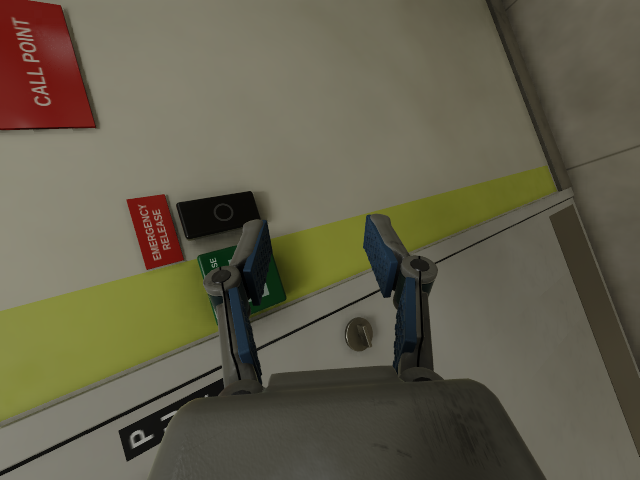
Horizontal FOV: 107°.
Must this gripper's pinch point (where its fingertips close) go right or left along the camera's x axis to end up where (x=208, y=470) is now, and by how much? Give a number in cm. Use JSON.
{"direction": "left", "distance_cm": 1.8}

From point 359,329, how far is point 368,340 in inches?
0.74

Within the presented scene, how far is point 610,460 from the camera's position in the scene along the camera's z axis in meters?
0.60

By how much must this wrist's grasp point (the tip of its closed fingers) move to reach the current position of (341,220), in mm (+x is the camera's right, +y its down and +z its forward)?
(36, -34, 246)

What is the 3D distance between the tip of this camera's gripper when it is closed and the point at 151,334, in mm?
233

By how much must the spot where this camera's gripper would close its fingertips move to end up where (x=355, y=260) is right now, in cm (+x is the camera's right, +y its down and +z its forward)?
(5.8, 3.0, 24.3)

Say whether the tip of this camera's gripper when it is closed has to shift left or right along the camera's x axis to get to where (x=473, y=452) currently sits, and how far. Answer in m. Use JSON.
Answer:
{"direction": "right", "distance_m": 0.028}

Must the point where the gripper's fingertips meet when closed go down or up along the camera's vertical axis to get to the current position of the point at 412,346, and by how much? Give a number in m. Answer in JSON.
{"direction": "down", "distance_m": 0.031}

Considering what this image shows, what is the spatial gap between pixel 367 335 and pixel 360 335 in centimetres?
1.4

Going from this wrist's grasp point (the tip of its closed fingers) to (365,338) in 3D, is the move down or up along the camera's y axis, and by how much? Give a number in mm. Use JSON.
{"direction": "down", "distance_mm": 137}

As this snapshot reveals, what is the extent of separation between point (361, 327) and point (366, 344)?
0.083 feet

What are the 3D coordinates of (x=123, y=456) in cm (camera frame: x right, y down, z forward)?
(-18.6, 20.5, 22.2)

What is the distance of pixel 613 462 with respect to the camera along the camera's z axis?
0.60 m

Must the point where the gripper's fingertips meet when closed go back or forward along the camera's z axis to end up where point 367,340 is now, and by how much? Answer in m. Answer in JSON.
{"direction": "forward", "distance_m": 0.195}

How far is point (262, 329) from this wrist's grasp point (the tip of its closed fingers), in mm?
203

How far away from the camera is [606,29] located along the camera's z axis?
2.187ft

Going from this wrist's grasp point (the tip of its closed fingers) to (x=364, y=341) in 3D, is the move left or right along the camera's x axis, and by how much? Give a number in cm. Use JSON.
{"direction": "right", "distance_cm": 6.5}

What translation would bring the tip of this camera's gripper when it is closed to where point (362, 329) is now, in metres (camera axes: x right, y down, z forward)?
(0.061, 0.124, 0.198)

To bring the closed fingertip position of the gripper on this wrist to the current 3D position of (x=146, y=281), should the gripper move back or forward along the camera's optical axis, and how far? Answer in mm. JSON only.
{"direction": "forward", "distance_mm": 121}

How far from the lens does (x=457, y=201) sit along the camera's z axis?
52.5cm
